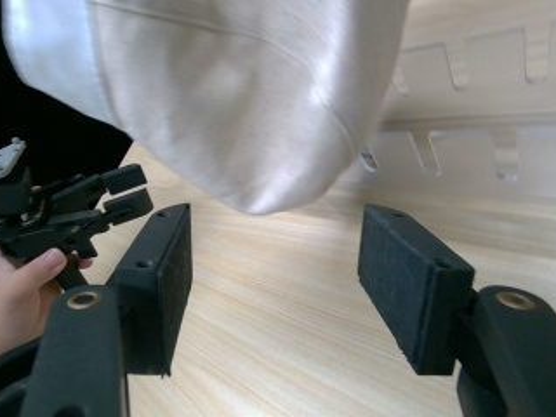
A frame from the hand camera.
Query: What's the camera depth reading for the point located at (225, 96), in mm?
Result: 137 millimeters
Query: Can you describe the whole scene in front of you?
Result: My two open black jaws are over a pale surface with a wood-grain look, and a whitish, fabric-like item with a seam hangs in at the top. On the left, someone's hand holds a black mechanical device against a dark background. On the upper right is a pale, see-through-looking piece with a row of slots.
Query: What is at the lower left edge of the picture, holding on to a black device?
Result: A person's hand.
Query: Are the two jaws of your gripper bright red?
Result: No, the gripper's jaws are black.
